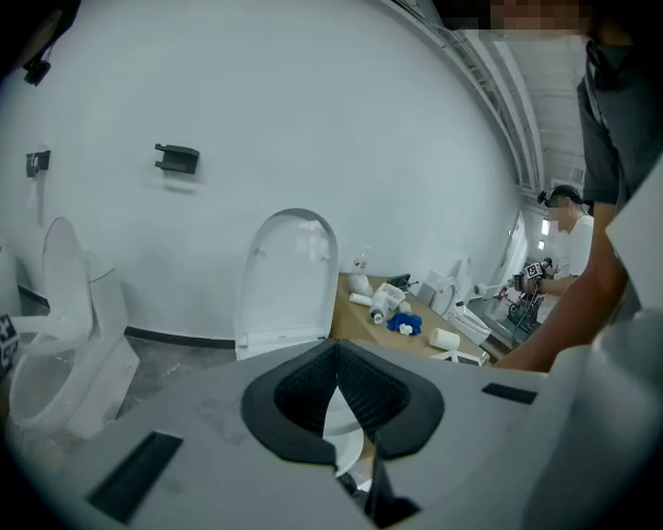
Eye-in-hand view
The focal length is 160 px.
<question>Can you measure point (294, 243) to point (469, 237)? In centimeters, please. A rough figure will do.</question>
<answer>172 cm.</answer>
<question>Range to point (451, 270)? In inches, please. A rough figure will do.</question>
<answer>56 in.</answer>
